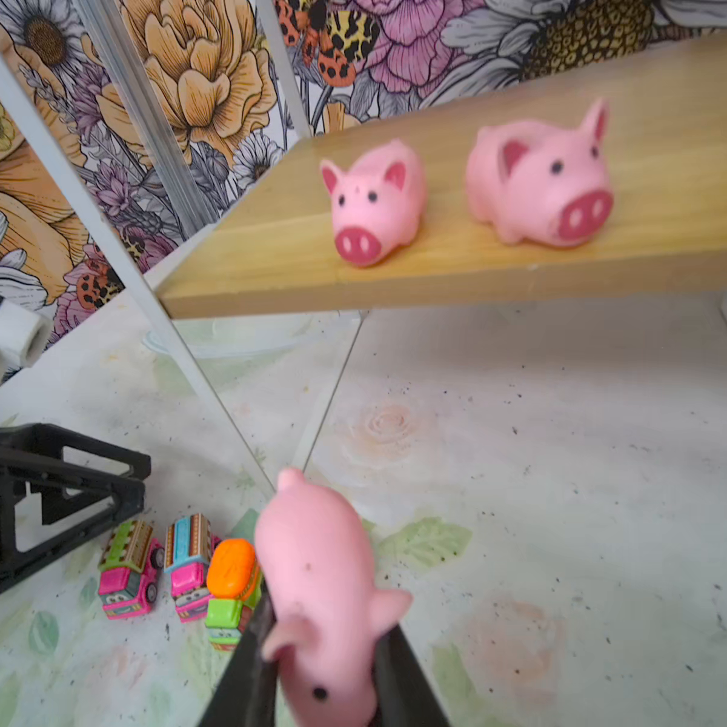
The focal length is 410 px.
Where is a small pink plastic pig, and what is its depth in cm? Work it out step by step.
Location: (536, 172)
Edge pixels: (465, 182), (606, 171)
Apparent size = √((606 - 465)² + (182 - 171)²) = 141 px
Actual size ≈ 3.9 cm
Depth = focal length × actual size / apparent size = 410 × 3.9 / 141 = 11.3 cm
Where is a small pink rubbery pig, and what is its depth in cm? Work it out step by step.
Location: (334, 612)
Edge pixels: (272, 601), (408, 592)
Apparent size = √((408 - 272)² + (601 - 592)²) = 136 px
Actual size ≈ 2.8 cm
Depth = focal length × actual size / apparent size = 410 × 2.8 / 136 = 8.4 cm
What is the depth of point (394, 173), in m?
0.131
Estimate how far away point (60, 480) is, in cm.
20.2
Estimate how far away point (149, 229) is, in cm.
75.0
